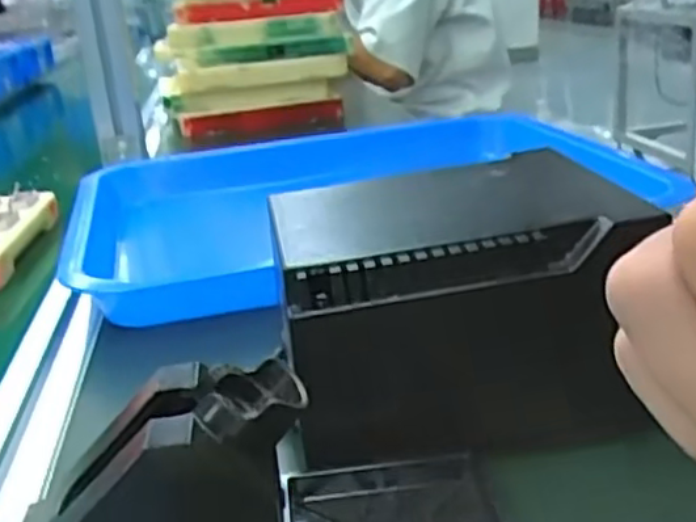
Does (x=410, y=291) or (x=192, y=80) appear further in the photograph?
(x=192, y=80)

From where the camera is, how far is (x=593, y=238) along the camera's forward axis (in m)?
0.29

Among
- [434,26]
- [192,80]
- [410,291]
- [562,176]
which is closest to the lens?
[410,291]

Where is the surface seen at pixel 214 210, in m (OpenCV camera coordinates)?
(-0.114, -0.043, 0.688)

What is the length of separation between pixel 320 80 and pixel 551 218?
27.75 inches

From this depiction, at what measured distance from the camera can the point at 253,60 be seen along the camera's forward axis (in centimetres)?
95.4

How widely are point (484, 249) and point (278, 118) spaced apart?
2.406 ft

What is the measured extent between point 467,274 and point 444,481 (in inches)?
2.93

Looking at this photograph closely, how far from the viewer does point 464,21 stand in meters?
1.53

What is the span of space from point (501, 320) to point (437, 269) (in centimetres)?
3.1

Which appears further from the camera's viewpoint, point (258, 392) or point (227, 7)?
point (227, 7)

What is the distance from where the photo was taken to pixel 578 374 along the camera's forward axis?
29.6 centimetres

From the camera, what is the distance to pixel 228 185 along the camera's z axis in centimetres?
69.3

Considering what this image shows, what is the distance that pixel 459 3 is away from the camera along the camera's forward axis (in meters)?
1.51

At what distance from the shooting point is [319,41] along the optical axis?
3.126 ft

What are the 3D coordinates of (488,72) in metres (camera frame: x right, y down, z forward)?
(0.265, -0.357, 1.554)

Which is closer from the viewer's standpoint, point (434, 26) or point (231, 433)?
point (231, 433)

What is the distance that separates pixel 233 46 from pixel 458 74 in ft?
2.33

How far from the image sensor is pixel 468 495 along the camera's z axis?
11.18 inches

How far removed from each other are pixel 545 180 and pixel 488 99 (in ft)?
4.13

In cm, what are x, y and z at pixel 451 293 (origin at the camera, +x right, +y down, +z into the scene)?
(3.6, 1.1, 28.8)

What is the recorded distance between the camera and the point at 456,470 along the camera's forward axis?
0.961ft

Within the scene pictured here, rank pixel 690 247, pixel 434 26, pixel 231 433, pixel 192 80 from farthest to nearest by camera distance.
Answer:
pixel 434 26 → pixel 192 80 → pixel 231 433 → pixel 690 247
